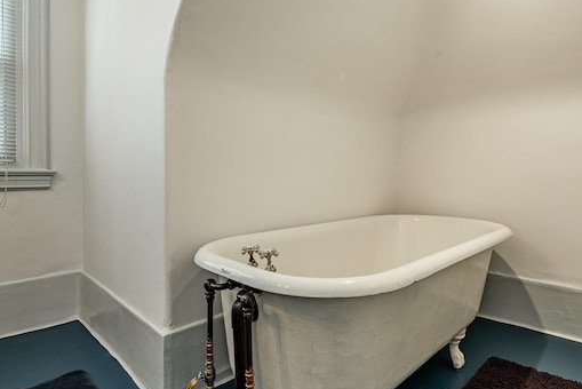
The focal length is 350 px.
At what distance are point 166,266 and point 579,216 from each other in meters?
2.03

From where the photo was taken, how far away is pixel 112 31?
167 centimetres

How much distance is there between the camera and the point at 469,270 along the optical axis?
1.41 meters

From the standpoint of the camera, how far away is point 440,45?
2.03 metres

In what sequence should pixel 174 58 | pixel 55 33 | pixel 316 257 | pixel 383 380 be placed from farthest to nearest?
pixel 55 33
pixel 316 257
pixel 174 58
pixel 383 380

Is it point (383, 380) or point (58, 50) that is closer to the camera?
point (383, 380)

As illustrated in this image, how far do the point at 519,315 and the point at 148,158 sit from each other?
214 centimetres

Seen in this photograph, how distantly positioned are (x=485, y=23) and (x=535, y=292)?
1.53 meters

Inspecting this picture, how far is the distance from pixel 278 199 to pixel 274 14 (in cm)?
80

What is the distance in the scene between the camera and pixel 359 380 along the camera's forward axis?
0.95 metres

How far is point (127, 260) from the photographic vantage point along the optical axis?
5.10 feet

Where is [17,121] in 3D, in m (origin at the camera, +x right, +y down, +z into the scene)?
(-1.43, -0.39, 1.90)

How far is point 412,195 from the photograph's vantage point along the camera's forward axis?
2.39 m

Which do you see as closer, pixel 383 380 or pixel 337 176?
pixel 383 380

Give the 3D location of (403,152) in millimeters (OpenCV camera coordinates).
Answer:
(800, -299, 2417)

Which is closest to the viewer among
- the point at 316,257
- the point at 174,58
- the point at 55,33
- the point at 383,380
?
the point at 383,380

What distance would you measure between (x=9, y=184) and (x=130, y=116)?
86 centimetres

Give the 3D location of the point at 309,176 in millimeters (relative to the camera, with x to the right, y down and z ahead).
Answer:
(98, -94, 1798)

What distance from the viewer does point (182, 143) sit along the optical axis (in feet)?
4.27

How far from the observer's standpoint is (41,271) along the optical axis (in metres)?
1.97

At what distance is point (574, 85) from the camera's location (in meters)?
1.72

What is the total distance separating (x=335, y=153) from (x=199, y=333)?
1132 mm

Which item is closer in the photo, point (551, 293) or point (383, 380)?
point (383, 380)
